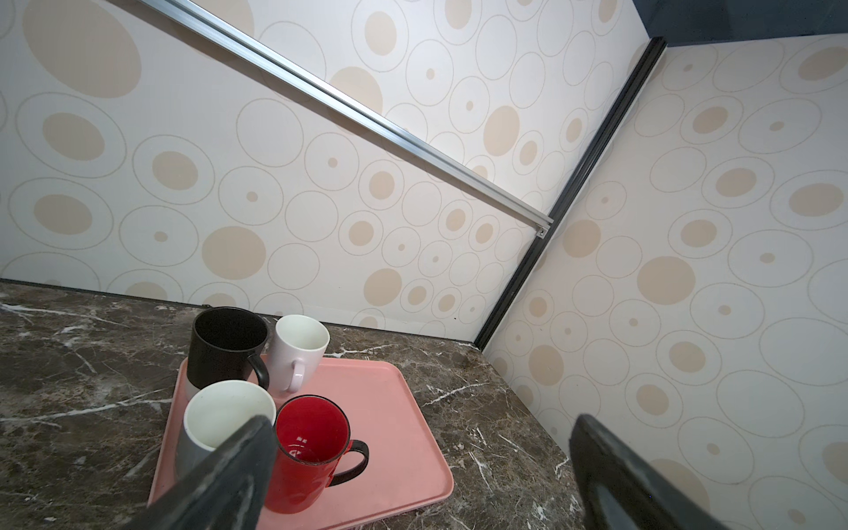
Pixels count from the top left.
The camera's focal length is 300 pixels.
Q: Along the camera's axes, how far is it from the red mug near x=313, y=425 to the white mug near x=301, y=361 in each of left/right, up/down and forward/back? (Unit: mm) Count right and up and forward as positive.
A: (-31, 67, 38)
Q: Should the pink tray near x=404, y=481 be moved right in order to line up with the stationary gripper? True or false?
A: True.
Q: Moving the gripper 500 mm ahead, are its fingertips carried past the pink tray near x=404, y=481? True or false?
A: True.
